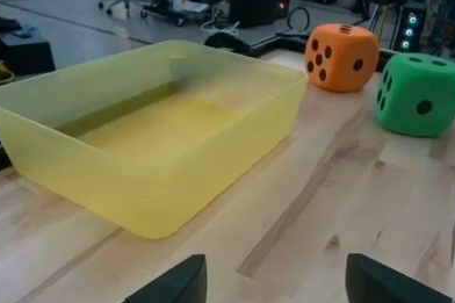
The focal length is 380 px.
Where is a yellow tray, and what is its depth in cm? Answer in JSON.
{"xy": [135, 129], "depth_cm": 40.3}
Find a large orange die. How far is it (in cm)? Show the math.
Position in the image: (341, 52)
Endpoints: (305, 57), (377, 57)
Apparent span = 377 − 305 = 72 px
True span ≈ 10.4 cm
Distance = focal length × true span ÷ apparent span = 380 × 10.4 ÷ 72 = 54.9 cm
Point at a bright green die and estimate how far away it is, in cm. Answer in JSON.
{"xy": [421, 86], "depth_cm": 41.3}
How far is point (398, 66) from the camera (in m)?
0.43
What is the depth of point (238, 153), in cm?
32.0
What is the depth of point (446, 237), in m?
0.30
